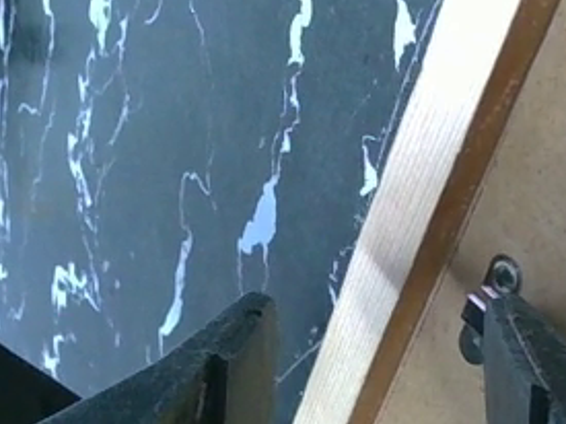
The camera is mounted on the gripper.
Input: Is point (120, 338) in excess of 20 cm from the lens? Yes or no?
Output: Yes.
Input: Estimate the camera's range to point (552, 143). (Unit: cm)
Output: 13.2 cm.
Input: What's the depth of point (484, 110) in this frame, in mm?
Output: 137 mm.
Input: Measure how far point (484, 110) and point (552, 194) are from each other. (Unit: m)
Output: 0.017 m.
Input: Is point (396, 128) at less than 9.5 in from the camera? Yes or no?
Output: Yes.
